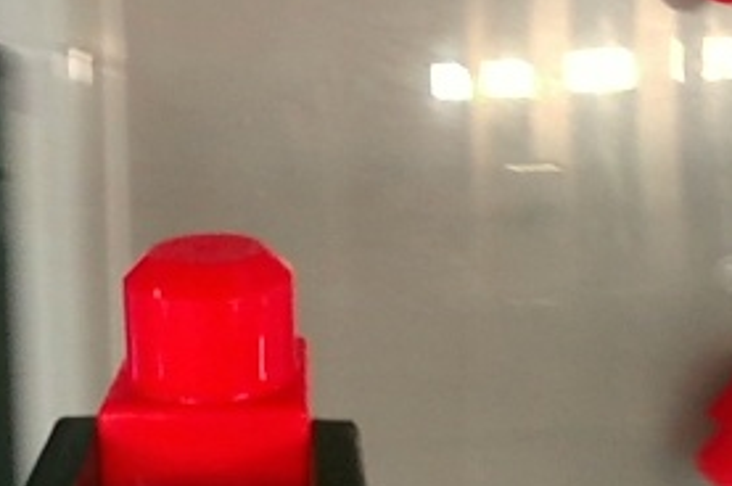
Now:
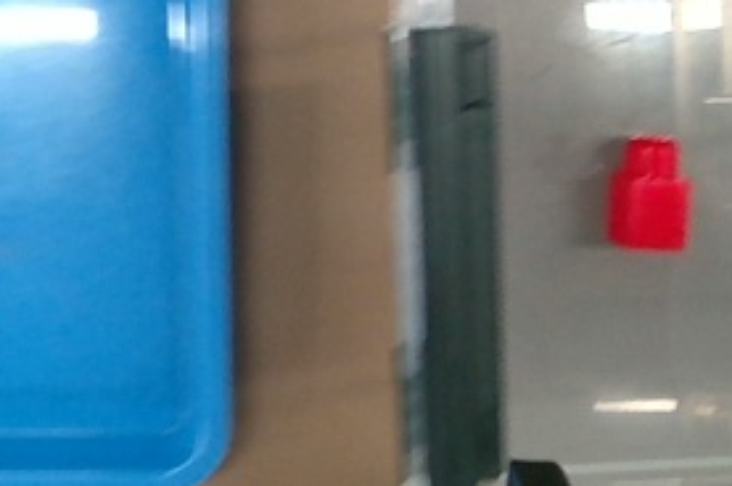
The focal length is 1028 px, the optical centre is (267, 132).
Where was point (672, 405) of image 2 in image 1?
out of view
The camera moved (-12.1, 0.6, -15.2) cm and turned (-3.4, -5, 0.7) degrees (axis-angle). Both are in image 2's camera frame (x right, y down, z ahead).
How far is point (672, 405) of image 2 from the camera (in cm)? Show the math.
In image 1: out of view, so can't triangulate
Estimated depth ≈ 55.4 cm
